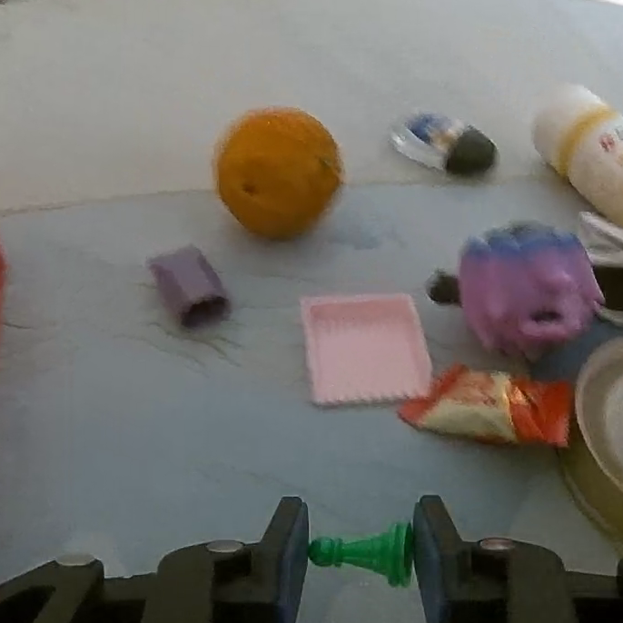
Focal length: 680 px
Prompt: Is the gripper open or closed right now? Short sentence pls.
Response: It's partly open, with a gap between the fingertips.

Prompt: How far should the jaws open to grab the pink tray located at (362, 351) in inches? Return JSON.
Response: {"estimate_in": 2}

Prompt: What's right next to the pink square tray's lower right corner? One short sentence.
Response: A shiny red and cream wrapper is next to that corner.

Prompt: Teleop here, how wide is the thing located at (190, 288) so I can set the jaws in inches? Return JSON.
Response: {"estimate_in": 1}

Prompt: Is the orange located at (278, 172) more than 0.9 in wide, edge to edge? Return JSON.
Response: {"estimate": true}

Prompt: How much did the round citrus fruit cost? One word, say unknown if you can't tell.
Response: Unknown

